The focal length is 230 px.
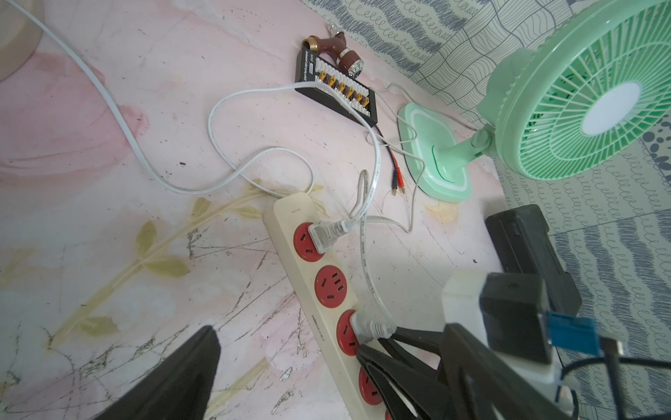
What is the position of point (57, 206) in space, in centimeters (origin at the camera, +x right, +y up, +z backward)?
(-19.1, -0.1, -16.4)

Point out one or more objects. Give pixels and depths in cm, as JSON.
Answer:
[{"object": "cream power strip", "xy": [286, 214], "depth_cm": 22.9}]

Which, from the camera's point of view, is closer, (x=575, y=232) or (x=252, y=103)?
(x=252, y=103)

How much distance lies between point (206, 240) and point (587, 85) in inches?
16.98

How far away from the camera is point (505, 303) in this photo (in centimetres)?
11.6

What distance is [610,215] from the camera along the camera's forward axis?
1.804ft

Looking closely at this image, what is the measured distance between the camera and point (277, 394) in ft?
0.659

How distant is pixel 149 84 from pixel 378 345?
0.320m

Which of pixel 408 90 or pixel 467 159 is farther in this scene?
pixel 408 90

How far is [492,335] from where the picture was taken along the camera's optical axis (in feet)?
0.405

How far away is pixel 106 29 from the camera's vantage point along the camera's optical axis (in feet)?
0.720

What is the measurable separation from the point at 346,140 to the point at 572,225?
2.153 ft

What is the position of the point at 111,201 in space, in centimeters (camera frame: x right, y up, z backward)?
(-16.9, 0.2, -18.1)

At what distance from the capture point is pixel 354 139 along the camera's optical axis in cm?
37.2

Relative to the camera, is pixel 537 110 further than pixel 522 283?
Yes

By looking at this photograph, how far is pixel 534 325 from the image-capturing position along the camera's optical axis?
0.110 meters

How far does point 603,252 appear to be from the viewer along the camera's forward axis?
0.549 meters

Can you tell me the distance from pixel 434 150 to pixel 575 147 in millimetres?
195
